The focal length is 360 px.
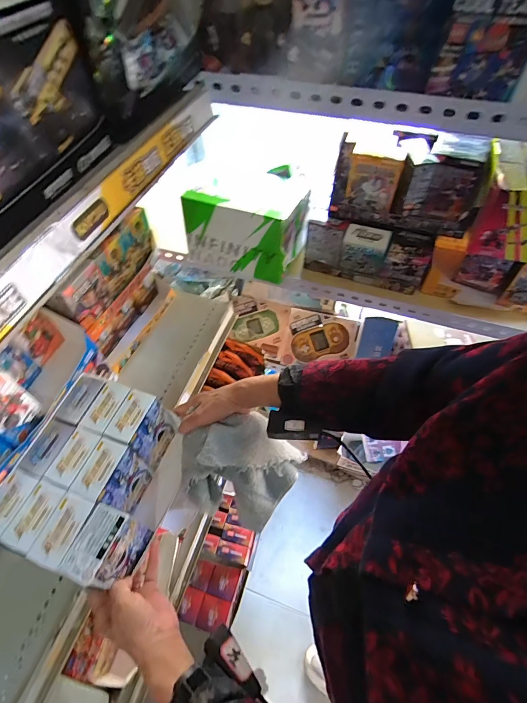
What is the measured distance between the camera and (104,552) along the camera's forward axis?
1.242 ft

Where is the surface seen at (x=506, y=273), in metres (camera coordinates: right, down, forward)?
(0.416, -0.134, 0.614)

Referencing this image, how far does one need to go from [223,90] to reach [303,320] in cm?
53.1

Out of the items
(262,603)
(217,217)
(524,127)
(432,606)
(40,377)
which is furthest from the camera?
(262,603)

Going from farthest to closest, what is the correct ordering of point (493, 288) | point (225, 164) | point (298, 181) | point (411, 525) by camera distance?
point (225, 164) > point (298, 181) > point (493, 288) > point (411, 525)

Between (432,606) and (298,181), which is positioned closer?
(432,606)

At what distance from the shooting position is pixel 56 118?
29.1 cm

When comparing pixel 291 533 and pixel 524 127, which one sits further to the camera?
pixel 291 533

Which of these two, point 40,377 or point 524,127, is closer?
point 524,127

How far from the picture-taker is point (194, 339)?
69.5cm

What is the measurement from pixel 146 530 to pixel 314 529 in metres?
0.925

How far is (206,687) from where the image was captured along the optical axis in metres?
0.322

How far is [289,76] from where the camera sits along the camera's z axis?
1.371ft

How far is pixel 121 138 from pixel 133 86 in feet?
0.149

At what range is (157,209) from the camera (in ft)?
3.360

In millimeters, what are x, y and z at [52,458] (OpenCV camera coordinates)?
(-263, 133, 446)

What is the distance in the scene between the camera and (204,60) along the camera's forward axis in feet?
1.470

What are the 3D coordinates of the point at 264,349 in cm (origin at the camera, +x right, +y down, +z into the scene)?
(0.2, -0.4, 92.5)

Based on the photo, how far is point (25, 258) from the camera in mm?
258

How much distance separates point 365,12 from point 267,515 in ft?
1.986

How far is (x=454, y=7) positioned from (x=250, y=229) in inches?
13.33

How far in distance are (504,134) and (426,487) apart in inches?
15.45

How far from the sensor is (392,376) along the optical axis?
399mm
